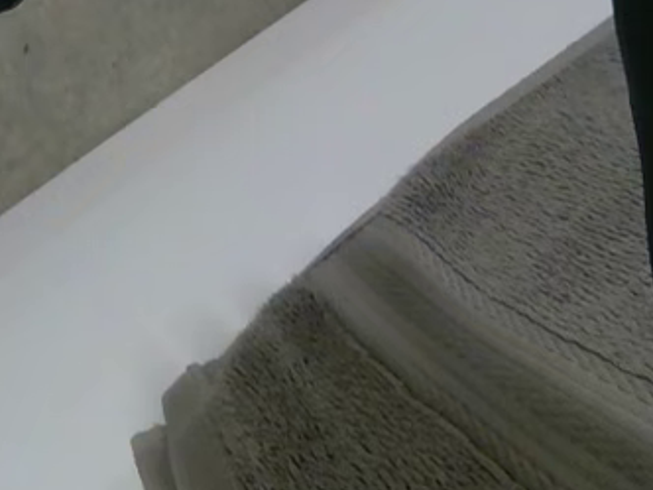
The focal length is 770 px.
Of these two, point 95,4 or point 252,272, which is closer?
point 252,272

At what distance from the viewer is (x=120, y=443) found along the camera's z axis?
284 millimetres

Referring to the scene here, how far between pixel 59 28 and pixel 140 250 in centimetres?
29.8

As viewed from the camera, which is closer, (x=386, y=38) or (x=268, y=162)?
(x=268, y=162)

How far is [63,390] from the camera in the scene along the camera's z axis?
0.342 m

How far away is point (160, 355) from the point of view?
32.2 cm

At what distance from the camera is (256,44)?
0.671 metres

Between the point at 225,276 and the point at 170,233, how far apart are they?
0.089 m

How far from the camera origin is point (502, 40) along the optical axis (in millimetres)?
416

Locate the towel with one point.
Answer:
(512, 475)

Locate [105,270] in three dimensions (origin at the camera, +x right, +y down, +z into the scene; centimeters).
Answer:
(-12.4, 1.4, 43.3)

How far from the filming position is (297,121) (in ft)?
1.542

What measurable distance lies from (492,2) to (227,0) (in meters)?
0.299

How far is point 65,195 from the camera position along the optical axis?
600 mm

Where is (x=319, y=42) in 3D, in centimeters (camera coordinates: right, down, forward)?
(-0.5, -15.4, 57.8)

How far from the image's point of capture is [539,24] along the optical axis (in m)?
0.408

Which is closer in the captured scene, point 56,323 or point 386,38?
point 56,323

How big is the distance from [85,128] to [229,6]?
0.168 m
